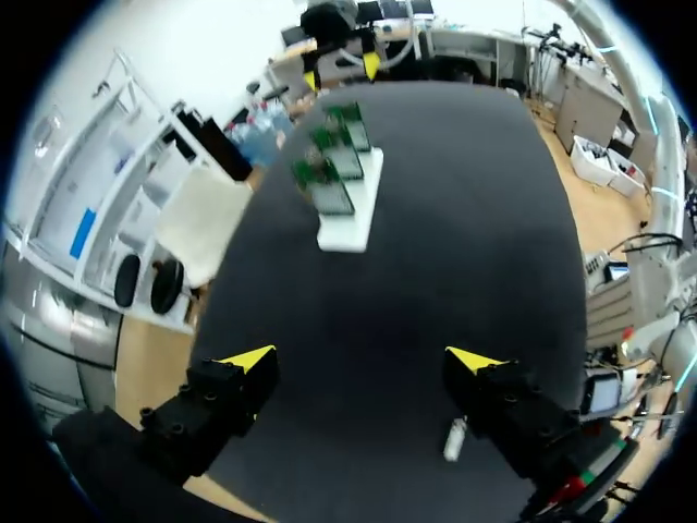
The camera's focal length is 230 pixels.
Operator: Judging from the image, how far is the spot at [255, 439] from the spot at [344, 338]? Measure in cm.
Robot: Approx. 23.1 centimetres.
Operator: What's the 3D distance the spot at [444, 437] to the spot at [510, 111]? Measure in cm.
Robot: Approx. 73.3 centimetres.
Operator: How far off is the spot at [374, 343] from whoever took this picture? Measure in cm.
Robot: Approx. 28.8 centimetres.
Operator: I want to know how far the spot at [499, 192] is from the camera. Measure in cm.
Robot: Approx. 33.3 centimetres.
Operator: Are the camera and the spot at [344, 338] less than 10 centimetres apart? Return a boolean.
Robot: False
